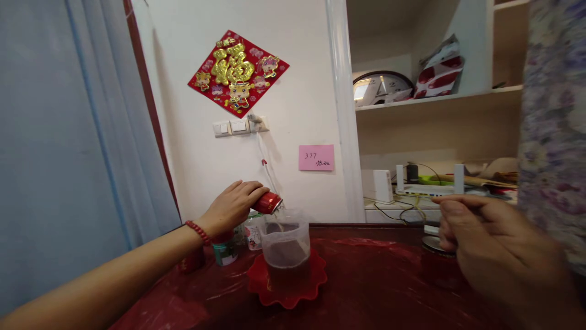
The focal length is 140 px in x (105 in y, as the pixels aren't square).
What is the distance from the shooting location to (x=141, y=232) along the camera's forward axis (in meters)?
0.61

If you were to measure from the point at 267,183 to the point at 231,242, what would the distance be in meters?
0.29

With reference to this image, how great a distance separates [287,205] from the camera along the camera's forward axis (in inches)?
25.26

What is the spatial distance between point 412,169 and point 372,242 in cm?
62.3

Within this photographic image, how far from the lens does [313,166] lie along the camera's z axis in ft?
1.94

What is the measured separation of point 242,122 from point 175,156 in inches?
16.95

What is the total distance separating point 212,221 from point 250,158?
41.2 centimetres

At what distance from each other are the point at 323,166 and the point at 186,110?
0.71 meters

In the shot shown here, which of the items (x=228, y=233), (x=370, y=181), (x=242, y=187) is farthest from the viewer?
(x=370, y=181)

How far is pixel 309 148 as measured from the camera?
586 millimetres

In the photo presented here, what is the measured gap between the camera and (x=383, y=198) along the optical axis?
603 mm

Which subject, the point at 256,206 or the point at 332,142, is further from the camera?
the point at 332,142

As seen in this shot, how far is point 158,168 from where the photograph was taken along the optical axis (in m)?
0.65

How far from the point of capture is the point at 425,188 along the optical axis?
0.69 m

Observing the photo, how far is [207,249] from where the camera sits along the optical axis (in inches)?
18.81

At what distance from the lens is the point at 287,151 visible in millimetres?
609

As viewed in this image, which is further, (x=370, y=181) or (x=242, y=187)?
(x=370, y=181)

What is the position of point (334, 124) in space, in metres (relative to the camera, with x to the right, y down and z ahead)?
(0.177, -0.205, 0.556)

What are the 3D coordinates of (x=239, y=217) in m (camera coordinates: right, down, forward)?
(-0.095, 0.136, 0.281)

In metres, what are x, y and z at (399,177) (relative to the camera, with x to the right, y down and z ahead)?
(0.512, 0.075, 0.662)

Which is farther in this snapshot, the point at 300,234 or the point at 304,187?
the point at 304,187

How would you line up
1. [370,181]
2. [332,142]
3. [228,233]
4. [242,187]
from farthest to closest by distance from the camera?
[370,181] > [332,142] > [228,233] > [242,187]

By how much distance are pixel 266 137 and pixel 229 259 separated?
569mm
